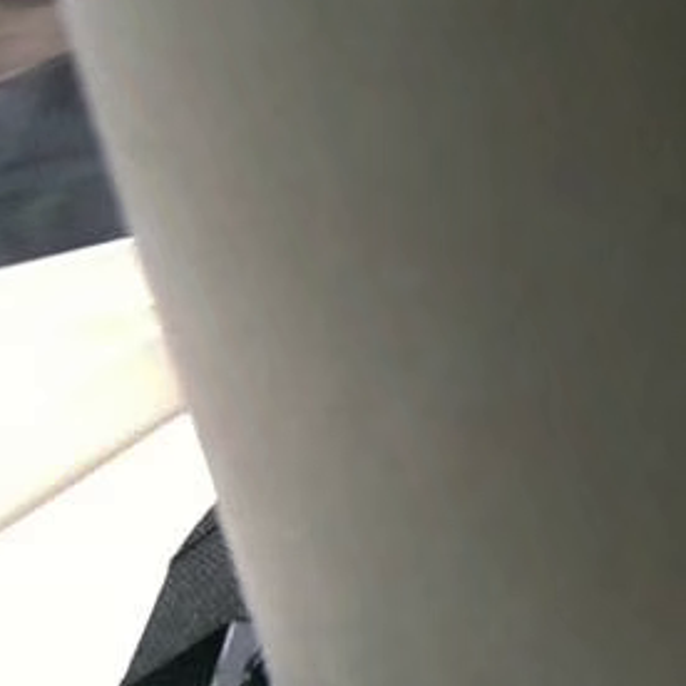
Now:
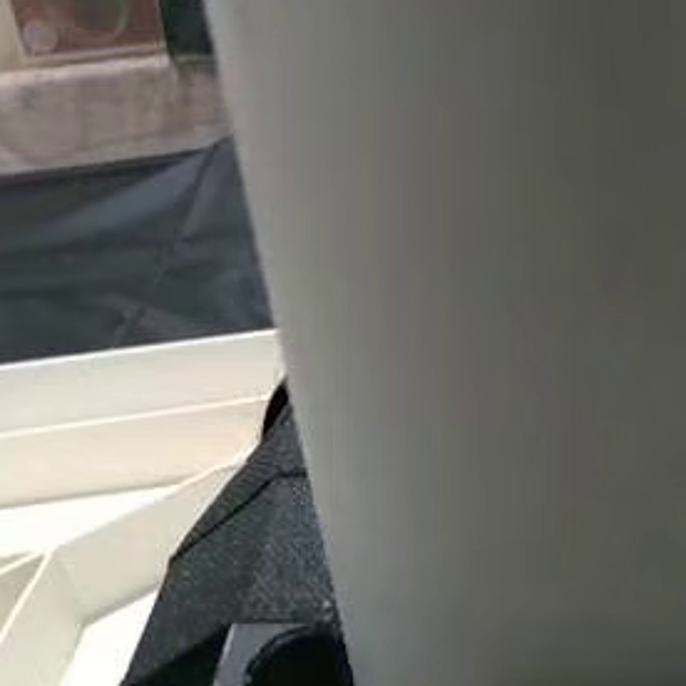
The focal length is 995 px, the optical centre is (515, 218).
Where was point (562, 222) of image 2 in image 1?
out of view
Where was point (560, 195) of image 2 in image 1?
out of view
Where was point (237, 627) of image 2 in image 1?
on the gripper
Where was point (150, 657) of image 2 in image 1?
on the gripper
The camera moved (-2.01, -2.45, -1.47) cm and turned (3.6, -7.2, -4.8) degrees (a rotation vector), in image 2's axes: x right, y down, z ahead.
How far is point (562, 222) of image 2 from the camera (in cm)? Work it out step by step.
In image 1: out of view, so can't triangulate
Depth by eye ≈ 5.1 cm
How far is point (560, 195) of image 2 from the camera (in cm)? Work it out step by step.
In image 1: out of view, so can't triangulate
Depth by eye ≈ 5.0 cm
